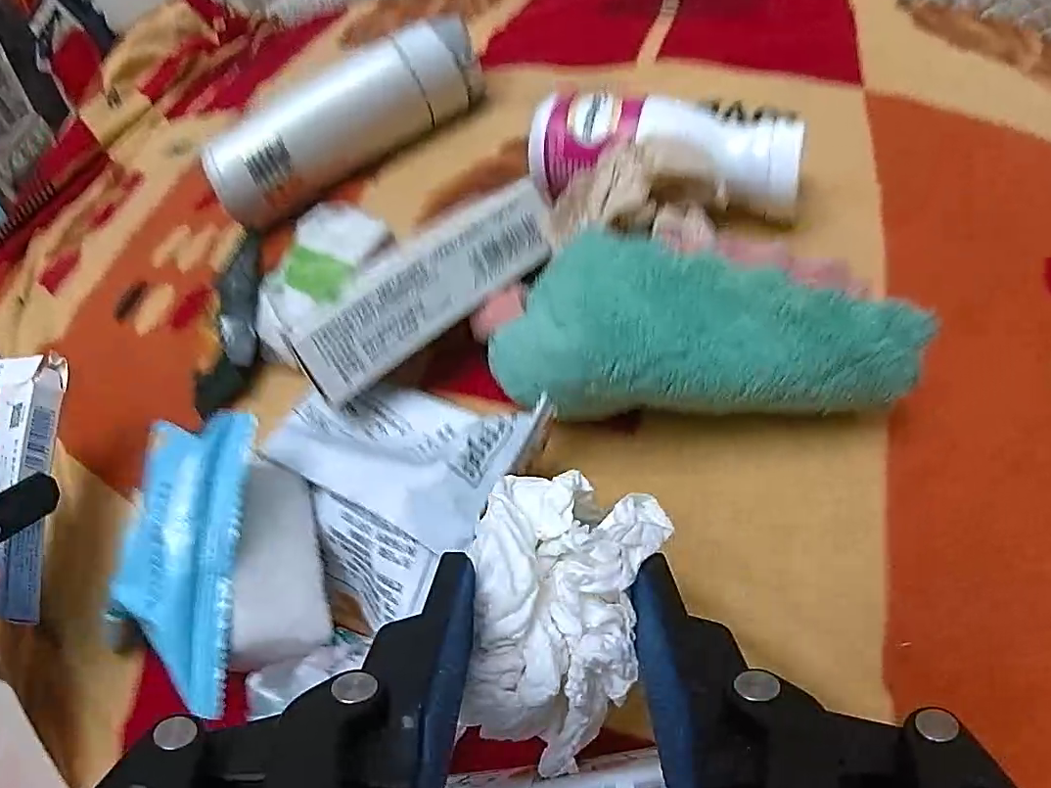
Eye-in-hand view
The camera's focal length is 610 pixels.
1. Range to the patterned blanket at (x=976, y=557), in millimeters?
141 mm
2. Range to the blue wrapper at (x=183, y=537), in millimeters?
146 mm
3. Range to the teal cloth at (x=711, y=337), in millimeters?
154 mm
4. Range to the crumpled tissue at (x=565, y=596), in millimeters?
108 mm
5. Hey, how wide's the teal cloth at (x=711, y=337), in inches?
1.8 in
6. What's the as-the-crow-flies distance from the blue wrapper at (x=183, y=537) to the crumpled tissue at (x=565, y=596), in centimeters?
11.1 cm
